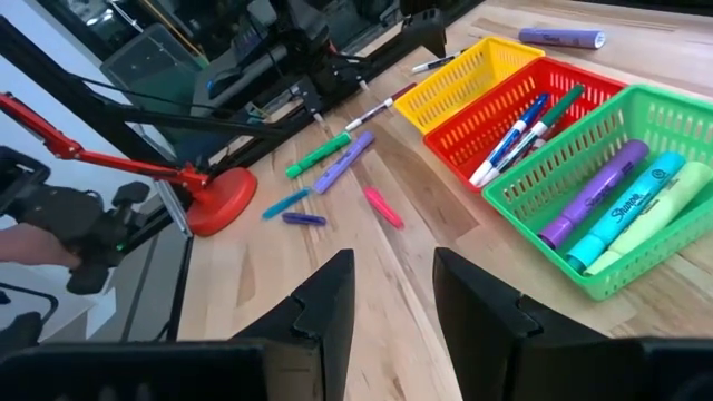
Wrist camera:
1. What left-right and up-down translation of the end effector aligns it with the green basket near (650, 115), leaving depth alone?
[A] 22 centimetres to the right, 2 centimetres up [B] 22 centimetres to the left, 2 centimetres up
[A]
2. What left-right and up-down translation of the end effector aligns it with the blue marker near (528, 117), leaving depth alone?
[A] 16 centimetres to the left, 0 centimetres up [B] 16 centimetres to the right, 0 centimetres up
[B]
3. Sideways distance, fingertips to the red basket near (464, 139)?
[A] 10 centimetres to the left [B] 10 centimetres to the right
[B]
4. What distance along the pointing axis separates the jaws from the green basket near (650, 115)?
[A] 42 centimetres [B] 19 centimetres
[B]
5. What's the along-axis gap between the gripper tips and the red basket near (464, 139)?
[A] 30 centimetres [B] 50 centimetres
[A]
